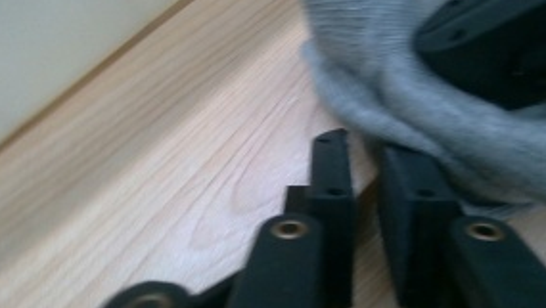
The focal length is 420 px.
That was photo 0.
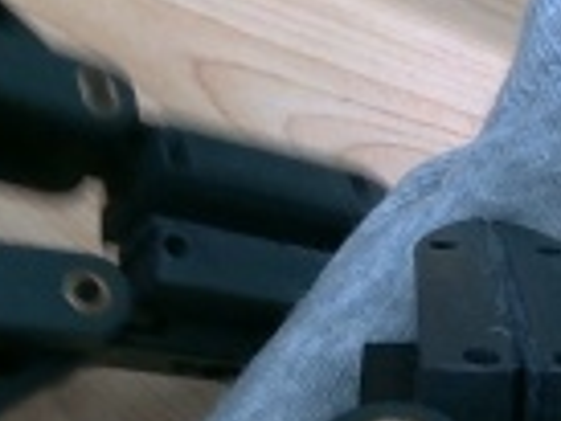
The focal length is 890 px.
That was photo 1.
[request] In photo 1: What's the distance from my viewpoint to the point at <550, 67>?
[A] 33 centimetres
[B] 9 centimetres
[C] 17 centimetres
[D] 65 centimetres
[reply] B
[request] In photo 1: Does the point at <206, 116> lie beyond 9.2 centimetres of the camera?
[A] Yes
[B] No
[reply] A
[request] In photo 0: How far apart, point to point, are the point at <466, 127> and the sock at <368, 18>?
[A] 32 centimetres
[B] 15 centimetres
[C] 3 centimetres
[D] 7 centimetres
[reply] C
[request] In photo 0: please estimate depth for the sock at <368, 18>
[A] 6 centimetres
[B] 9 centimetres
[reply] B
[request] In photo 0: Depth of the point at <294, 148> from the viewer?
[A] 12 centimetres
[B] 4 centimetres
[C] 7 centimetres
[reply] A
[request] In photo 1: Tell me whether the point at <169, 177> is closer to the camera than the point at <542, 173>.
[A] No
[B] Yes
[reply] A
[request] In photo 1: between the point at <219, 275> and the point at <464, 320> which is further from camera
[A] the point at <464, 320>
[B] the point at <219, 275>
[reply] B
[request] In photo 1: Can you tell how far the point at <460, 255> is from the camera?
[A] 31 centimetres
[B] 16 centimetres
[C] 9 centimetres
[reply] C
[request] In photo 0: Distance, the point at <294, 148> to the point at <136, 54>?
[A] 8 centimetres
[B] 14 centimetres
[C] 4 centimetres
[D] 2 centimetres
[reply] A
